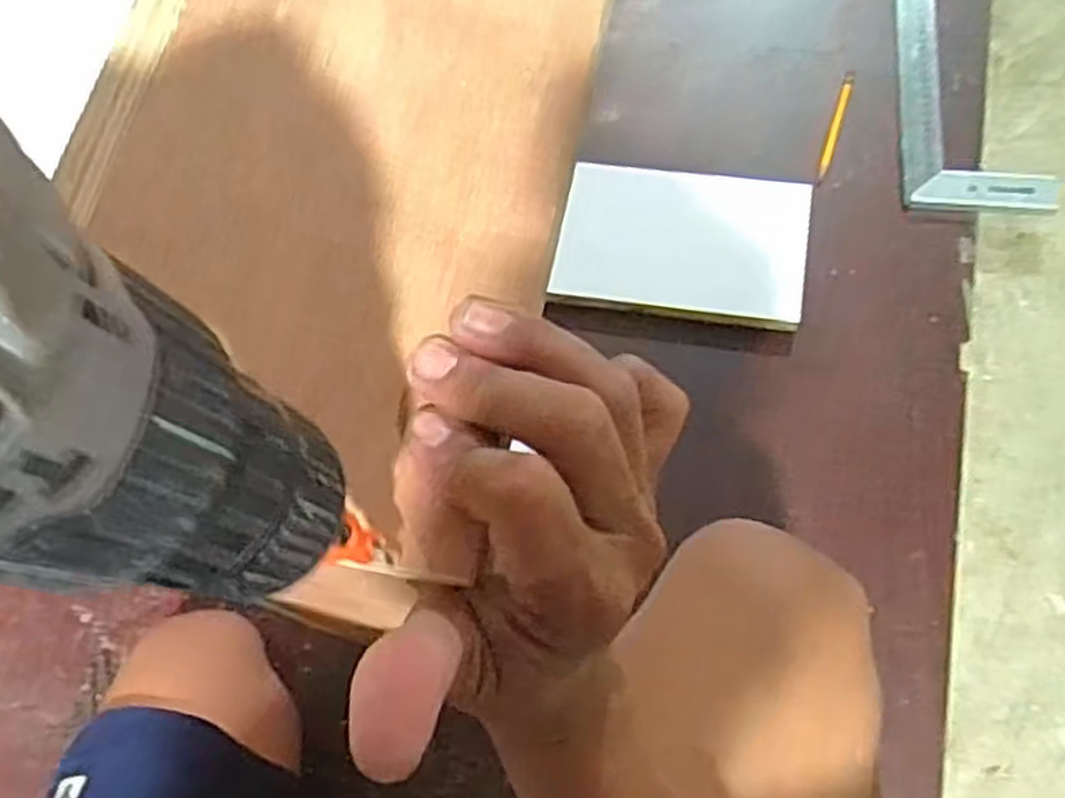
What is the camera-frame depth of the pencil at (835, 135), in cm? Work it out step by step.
Edges: (851, 72), (818, 184)
Physical size across the view ~ 11.4 cm
Size in pixels = sqrt((851 - 818)**2 + (184 - 72)**2) = 117 px
Focal length ~ 900 px
Distance = focal length * physical size / size in pixels = 900 * 11.4 / 117 = 87.7 cm
